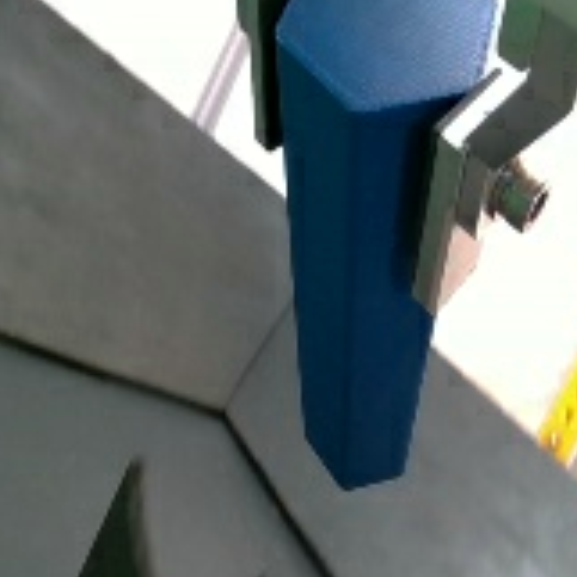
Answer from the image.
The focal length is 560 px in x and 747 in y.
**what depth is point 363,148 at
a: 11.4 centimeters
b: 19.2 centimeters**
a

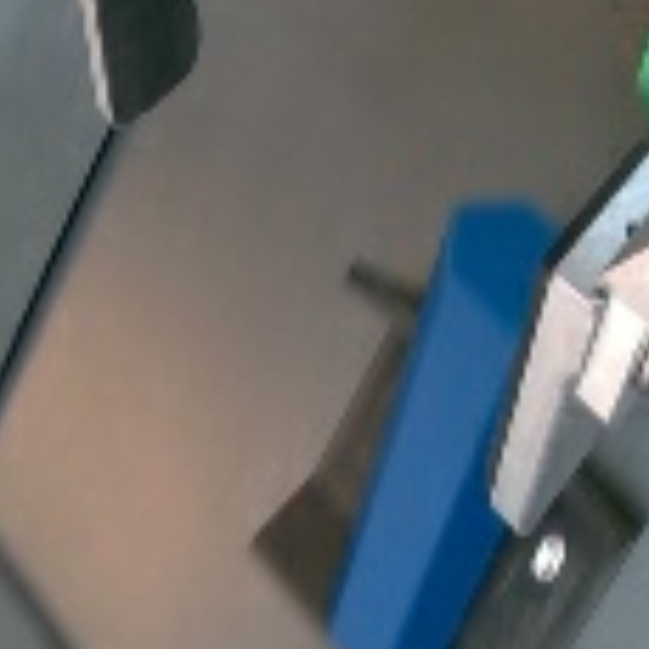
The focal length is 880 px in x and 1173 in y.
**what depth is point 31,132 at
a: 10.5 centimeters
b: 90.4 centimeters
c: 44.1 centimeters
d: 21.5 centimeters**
c

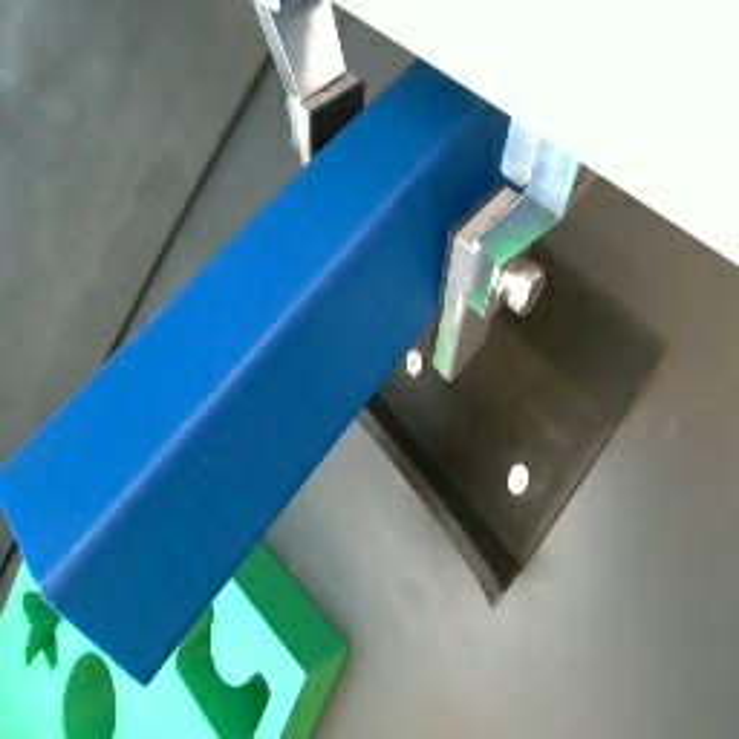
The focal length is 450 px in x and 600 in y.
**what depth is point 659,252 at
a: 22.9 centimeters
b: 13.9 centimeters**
a

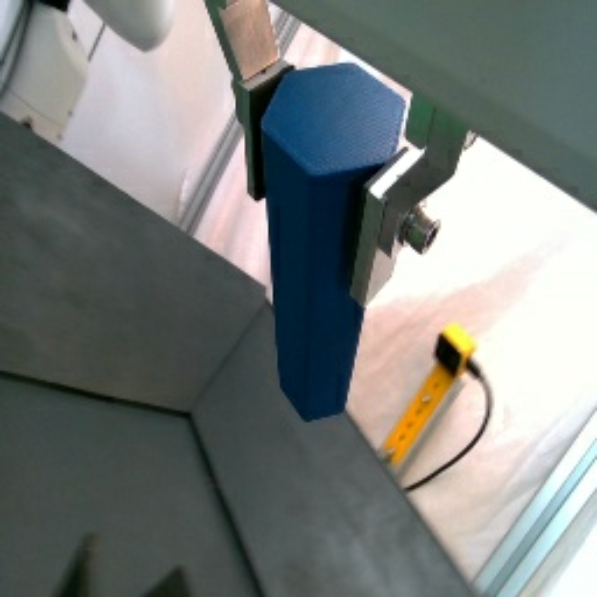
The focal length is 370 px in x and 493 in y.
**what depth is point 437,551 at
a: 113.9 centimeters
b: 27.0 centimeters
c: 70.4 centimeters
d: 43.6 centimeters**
d

